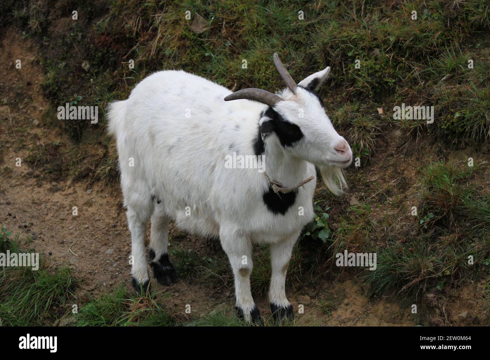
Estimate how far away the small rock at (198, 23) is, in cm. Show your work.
Edge pixels: (191, 21), (207, 29)
Physical size ≈ 22.4 cm
Apparent size = sqrt((207 - 191)^2 + (29 - 21)^2) = 18 px
Focal length ≈ 570 px
Depth = focal length * physical size / apparent size = 570 * 22.4 / 18 = 709.3 cm
